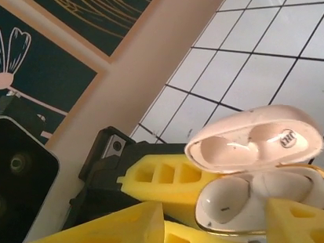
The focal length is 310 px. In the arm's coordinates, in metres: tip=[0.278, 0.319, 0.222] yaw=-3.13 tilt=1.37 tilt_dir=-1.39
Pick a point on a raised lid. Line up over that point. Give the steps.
Raised lid: at (255, 140)
Going straight down, the gripper lands at: (244, 234)
Gap right in the image: about 0.013 m
Gap up in the image: about 0.029 m
Image right, in the arm's axes = (cos(yaw), sin(yaw)) = (cos(-3.13), sin(-3.13)) = (-1.000, -0.012)
Image up, in the arm's axes = (-sin(yaw), cos(yaw)) = (0.012, -1.000)
Move = gap right * image right + gap up * image up = 0.013 * (-1.000, -0.012) + 0.029 * (0.012, -1.000) = (-0.013, -0.029) m
New position = tip + move = (0.278, 0.319) + (-0.013, -0.029) = (0.265, 0.290) m
Length of the move = sqrt((-0.013)^2 + (-0.029)^2) = 0.032 m
Lined up before the move (within 0.02 m)? 0.032 >= 0.02, so no
